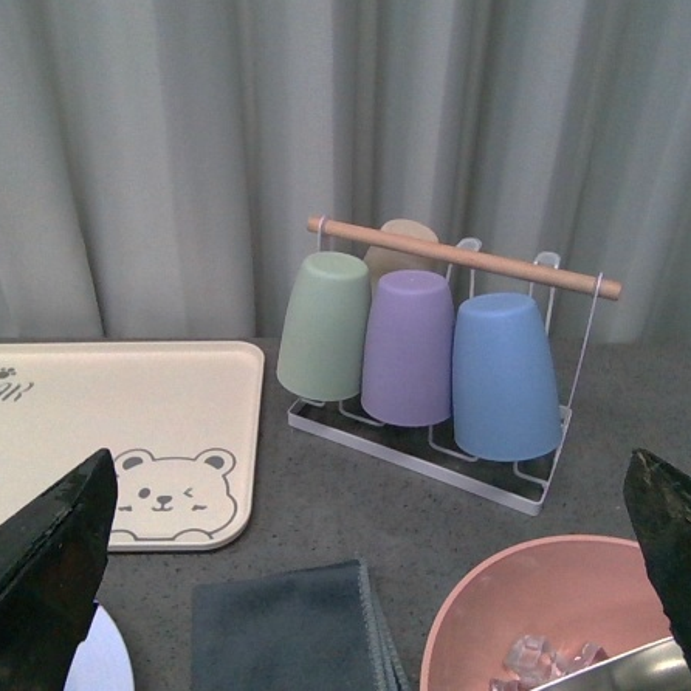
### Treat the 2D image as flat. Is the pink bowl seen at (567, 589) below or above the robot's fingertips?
below

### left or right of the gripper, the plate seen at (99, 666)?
left

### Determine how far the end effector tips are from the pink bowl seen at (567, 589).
30.1 cm

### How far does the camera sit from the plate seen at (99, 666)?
34.6 cm

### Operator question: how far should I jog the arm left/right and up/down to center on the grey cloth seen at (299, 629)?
left: 1.4 cm, then down: 28.2 cm

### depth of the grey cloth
37.9 cm

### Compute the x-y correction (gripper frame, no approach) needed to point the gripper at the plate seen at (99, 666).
left: 12.7 cm, then down: 27.0 cm

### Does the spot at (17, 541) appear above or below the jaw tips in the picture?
below

